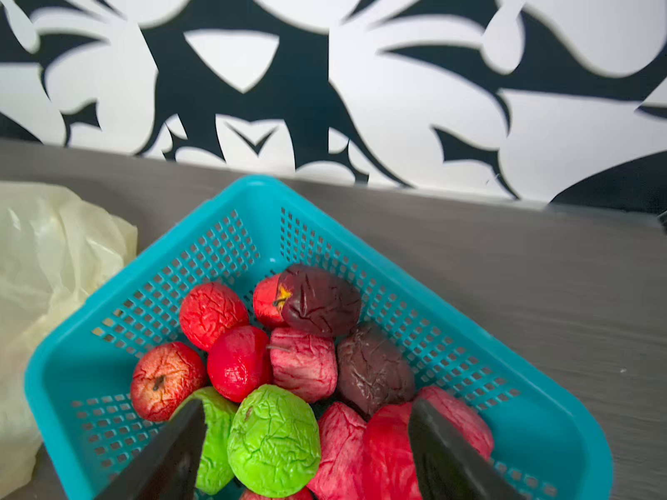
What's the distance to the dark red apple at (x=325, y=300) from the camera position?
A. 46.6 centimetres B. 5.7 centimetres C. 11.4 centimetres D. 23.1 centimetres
D.

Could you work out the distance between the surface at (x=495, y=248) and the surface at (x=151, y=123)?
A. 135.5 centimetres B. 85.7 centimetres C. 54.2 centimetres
C.

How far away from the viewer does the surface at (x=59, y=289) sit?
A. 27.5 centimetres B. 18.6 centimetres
A.

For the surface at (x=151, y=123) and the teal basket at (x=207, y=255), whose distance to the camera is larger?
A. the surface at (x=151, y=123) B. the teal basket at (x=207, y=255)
A.

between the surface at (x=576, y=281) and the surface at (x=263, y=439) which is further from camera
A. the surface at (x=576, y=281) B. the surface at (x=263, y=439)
A.

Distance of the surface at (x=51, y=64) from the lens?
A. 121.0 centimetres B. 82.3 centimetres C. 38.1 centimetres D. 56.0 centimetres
C.

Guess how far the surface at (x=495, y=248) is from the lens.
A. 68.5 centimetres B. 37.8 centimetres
B.

